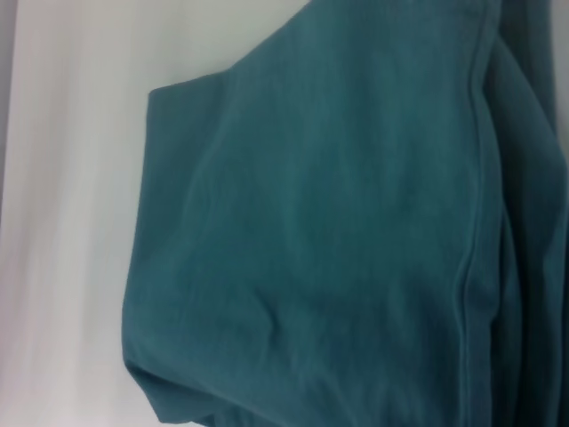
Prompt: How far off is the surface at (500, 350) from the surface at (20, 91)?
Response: 65.3 centimetres

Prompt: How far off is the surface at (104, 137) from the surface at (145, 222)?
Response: 13.9 centimetres

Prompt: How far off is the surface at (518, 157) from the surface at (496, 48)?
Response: 4.6 centimetres

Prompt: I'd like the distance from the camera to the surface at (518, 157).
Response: 20.3 centimetres

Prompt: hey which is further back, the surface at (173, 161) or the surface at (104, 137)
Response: the surface at (104, 137)

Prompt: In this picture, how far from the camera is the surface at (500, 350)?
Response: 20.0 centimetres

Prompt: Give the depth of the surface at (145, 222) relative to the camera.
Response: 39.1 centimetres

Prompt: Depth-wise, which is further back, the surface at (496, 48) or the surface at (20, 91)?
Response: the surface at (20, 91)

